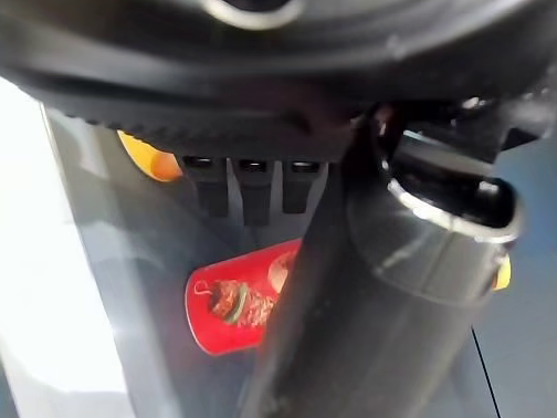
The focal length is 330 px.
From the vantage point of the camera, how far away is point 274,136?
2.82 inches

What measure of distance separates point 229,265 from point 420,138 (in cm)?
17.3

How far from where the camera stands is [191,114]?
6.2 centimetres

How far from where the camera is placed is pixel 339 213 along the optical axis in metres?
0.065

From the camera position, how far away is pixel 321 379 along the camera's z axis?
74 millimetres

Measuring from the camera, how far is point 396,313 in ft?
0.200

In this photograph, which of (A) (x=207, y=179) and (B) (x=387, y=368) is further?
(A) (x=207, y=179)

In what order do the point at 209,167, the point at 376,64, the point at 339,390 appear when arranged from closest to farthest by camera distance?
the point at 376,64 → the point at 339,390 → the point at 209,167

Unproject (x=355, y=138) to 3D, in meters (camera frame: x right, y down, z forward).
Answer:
(0.016, -0.014, 0.068)

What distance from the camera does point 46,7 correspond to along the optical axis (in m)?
0.047

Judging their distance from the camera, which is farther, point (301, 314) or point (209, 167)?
point (209, 167)

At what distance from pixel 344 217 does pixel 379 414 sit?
0.047 m

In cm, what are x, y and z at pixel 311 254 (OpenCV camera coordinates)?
(0.7, 1.0, 7.4)

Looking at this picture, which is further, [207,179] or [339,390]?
[207,179]

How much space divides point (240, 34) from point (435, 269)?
48 millimetres

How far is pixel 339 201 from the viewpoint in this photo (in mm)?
66

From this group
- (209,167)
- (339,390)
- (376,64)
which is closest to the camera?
(376,64)

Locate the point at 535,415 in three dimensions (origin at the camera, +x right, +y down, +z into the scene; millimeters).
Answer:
(271, 217, 331)

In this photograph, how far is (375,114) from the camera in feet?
0.210

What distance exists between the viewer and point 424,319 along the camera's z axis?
0.060 metres

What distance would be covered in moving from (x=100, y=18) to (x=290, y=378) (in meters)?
0.078

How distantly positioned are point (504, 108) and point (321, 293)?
0.163ft
